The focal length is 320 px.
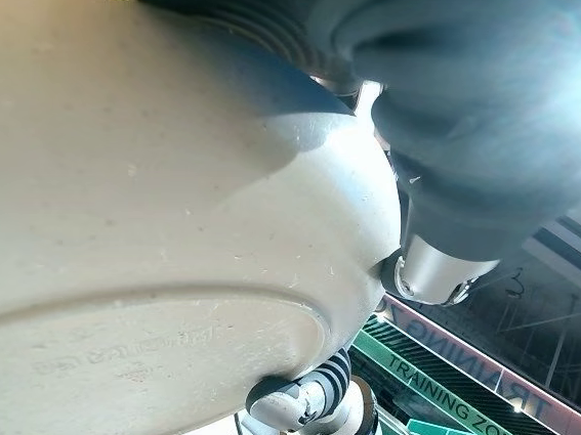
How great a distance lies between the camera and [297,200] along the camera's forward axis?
84 mm

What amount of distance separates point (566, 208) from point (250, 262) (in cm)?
7.2

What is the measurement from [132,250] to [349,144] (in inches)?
2.40

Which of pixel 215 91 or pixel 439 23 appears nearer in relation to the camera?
pixel 439 23

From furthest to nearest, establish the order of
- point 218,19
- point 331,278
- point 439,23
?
point 331,278 → point 218,19 → point 439,23

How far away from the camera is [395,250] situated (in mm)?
120

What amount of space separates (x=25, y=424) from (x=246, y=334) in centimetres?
8.1

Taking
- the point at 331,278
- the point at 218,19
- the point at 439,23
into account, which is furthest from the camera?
the point at 331,278

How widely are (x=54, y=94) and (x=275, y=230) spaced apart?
0.052 meters

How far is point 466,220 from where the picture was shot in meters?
0.070

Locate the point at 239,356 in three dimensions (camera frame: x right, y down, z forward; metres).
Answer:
(-0.021, 0.056, 0.127)

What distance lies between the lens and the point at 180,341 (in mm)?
103

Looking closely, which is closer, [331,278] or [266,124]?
[266,124]

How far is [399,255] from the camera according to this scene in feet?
0.357

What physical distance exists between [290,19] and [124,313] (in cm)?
7.9

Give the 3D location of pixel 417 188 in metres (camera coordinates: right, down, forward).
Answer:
(0.028, -0.006, 0.071)

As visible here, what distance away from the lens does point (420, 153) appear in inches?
2.45

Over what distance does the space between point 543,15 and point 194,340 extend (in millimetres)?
112

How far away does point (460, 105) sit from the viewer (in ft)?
0.169

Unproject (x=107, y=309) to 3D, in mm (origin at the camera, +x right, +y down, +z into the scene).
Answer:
(-45, 23, 79)

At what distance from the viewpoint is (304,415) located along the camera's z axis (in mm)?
173

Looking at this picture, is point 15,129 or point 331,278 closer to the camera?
point 15,129

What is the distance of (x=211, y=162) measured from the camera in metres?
0.071
